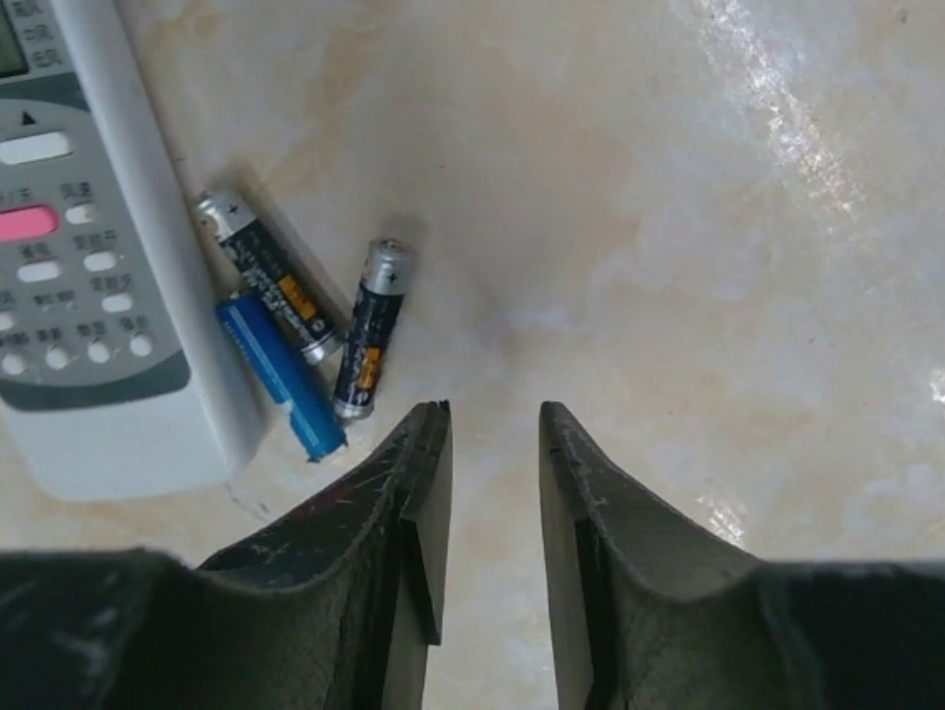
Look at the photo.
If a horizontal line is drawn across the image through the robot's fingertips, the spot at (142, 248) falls above it.
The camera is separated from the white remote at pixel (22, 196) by 14cm.
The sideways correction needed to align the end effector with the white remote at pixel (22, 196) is 9cm left.
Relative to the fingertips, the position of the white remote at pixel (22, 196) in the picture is higher.
